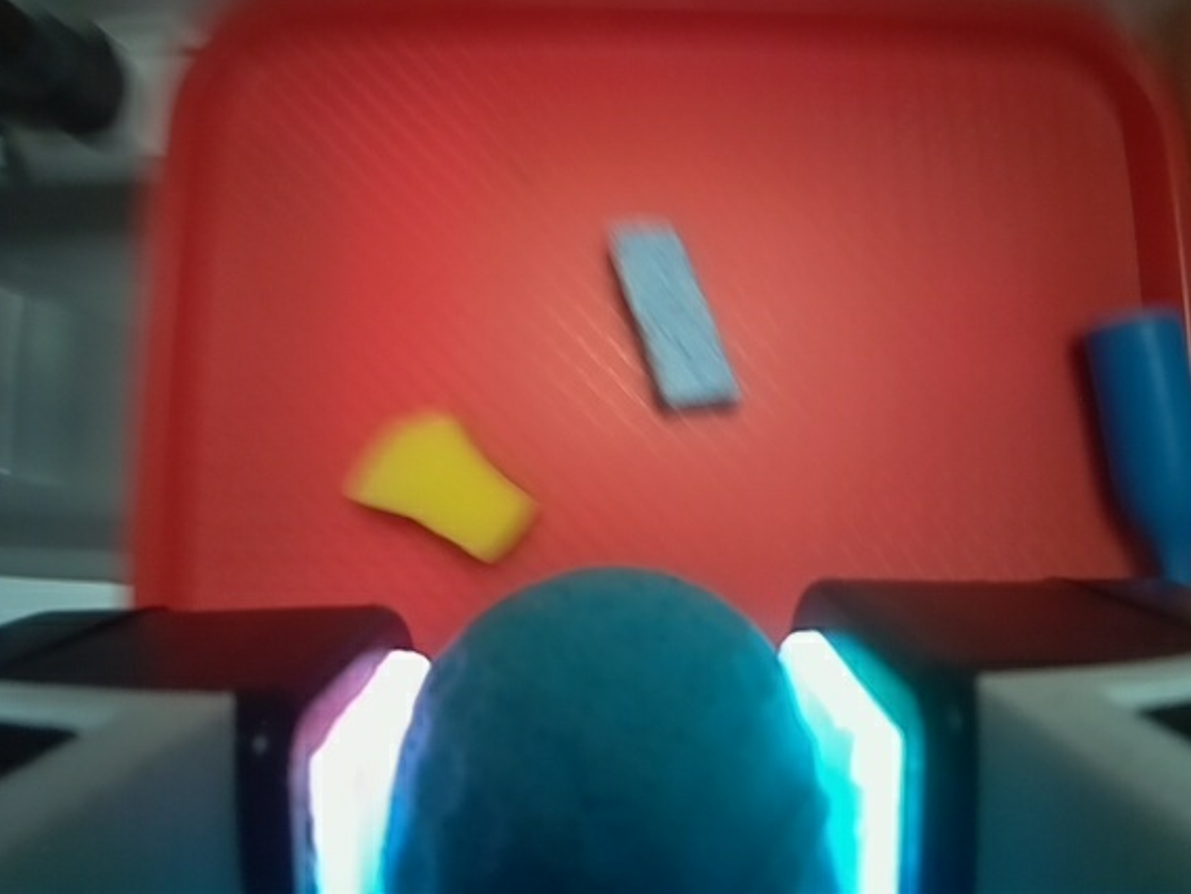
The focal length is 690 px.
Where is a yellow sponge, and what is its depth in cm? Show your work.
Pixel: (423, 474)
Edges: (427, 527), (468, 440)
Size in the image = sqrt((468 - 427)^2 + (527 - 440)^2) = 96 px
True size: about 3.3 cm
Depth = focal length * true size / size in the image = 690 * 3.3 / 96 = 23.7 cm
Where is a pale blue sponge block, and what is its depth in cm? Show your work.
Pixel: (693, 375)
Edges: (637, 224), (704, 405)
Size in the image = sqrt((704 - 637)^2 + (405 - 224)^2) = 193 px
True size: about 6.7 cm
Depth = focal length * true size / size in the image = 690 * 6.7 / 193 = 24.0 cm
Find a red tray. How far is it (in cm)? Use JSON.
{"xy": [911, 187], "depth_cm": 24.8}
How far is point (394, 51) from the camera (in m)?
0.254
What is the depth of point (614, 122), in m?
0.251
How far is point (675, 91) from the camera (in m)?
0.251
